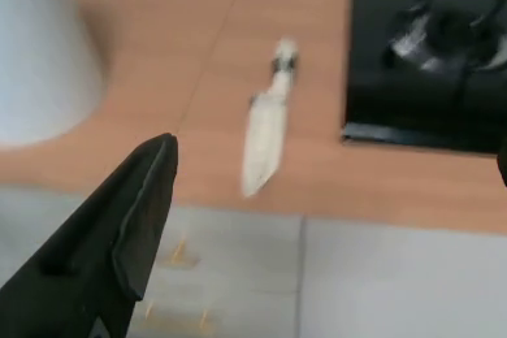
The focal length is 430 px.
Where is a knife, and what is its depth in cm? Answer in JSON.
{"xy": [267, 113], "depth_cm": 46.6}
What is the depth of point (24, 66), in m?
0.414
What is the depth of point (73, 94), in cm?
46.5
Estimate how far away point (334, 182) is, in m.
0.444
